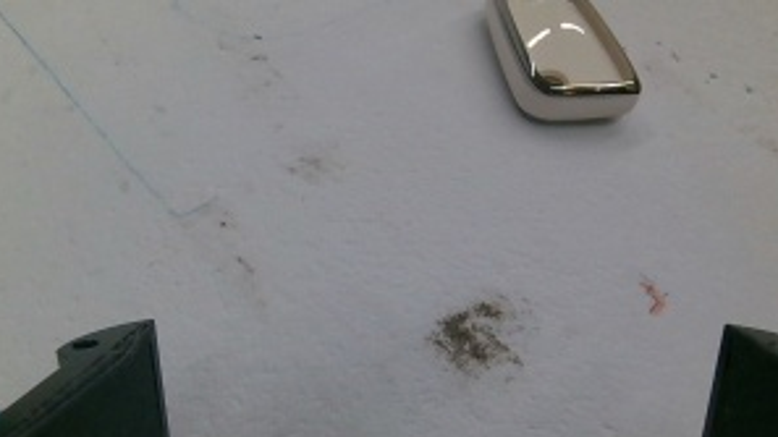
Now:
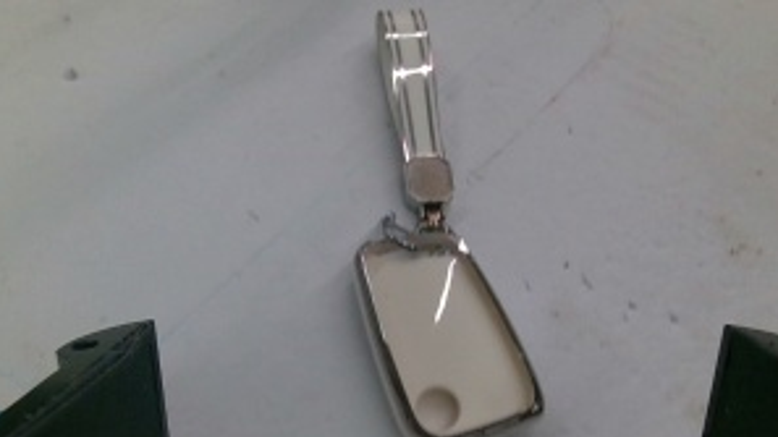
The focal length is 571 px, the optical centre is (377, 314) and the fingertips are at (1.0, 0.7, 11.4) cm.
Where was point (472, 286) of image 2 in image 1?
[587, 19]
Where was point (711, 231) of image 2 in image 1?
out of view
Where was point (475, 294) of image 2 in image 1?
[588, 23]
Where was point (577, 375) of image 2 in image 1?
[665, 103]
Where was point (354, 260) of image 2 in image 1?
out of view
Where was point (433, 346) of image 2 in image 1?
[550, 50]
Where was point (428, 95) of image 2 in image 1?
out of view
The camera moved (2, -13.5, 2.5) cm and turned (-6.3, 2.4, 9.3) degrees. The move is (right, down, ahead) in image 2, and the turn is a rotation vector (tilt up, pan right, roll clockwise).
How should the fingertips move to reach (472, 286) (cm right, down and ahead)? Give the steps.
Match in image 1: (587, 19)
Lens distortion: small
Without the rotation = (587, 19) rotated by (6.3, -2.4, -9.3) degrees = (516, -92)
Shift in y = -92 - 286 = -378 px
Pixels from centre = -92 - 314 = -406 px
Depth = (focal length × move down - pixels from centre × move ahead) / shift = (571 × (-13.5) - (-406) × 2.5) / (-378) = (-7708.5 - (-1015)) / (-378) = -6693.5 / (-378) = 17.7 cm
Right of the camera = (x - centre x) × depth / focal length = (472 - 377) × 17.7 / 571 = 2.9 cm
Down from the camera = (y - centre y) × depth / focal length = (286 - 314) × 17.7 / 571 = -0.9 cm
From the fingertips = (right, down, depth) - fingertips = (2.9, -0.9, 17.7) - (1.0, 0.7, 11.4) = (1.9, -1.6, 6.3) cm
Would the fingertips close on that exact spot? no
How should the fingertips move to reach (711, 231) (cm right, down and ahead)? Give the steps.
Match in image 1: out of view, so can't triangulate
Depth ≈ 20.4 cm
Right of the camera = (x - centre x) × depth / focal length = (711 - 377) × 20.4 / 571 = 11.9 cm
Down from the camera = (y - centre y) × depth / focal length = (231 - 314) × 20.4 / 571 = -3.0 cm
From the fingertips = (right, down, depth) - fingertips = (11.9, -3.0, 20.4) - (1.0, 0.7, 11.4) = (10.9, -3.7, 9.0) cm
Would the fingertips close on that exact spot? no
